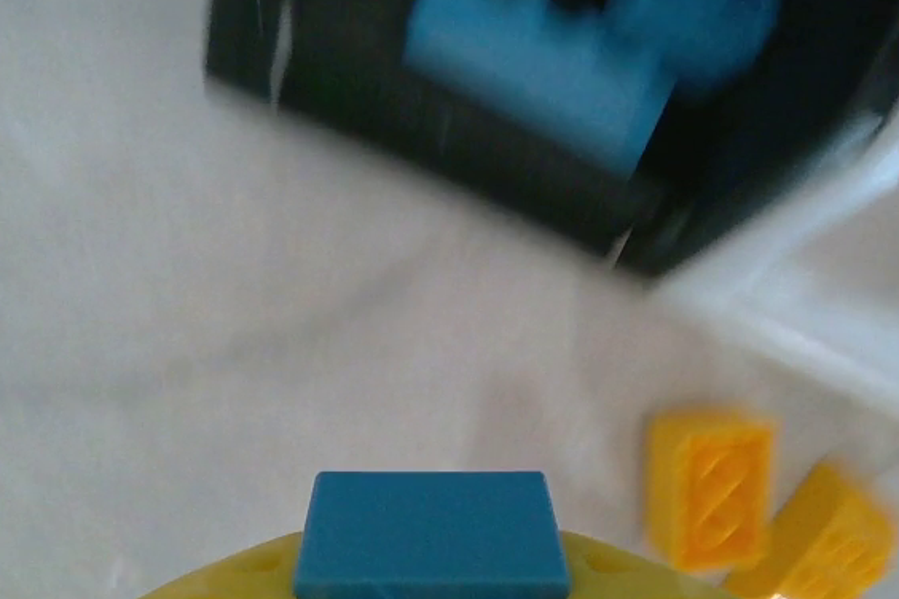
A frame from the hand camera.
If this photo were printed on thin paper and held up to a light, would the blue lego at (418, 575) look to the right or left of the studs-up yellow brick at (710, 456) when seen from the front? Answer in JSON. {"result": "left"}
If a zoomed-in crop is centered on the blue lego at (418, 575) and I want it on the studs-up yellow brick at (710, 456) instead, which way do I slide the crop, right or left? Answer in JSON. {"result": "right"}
